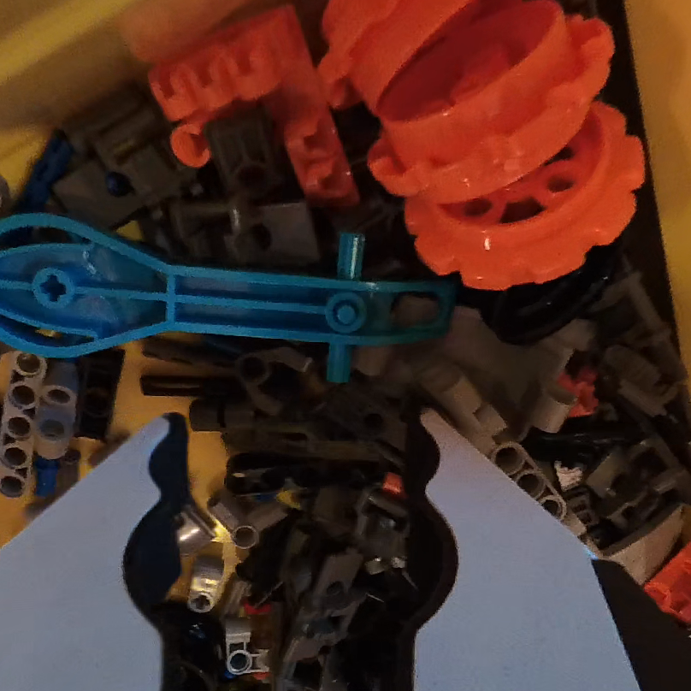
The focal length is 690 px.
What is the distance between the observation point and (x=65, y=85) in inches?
4.01

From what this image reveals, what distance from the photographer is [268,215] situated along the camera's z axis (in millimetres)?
134

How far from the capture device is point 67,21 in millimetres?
71

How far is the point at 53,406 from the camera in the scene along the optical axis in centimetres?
14.8

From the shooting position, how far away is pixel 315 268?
137mm

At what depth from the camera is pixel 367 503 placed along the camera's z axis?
0.526 feet

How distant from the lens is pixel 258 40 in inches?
4.82

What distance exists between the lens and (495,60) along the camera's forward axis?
0.12 metres

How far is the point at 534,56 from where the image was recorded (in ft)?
0.37
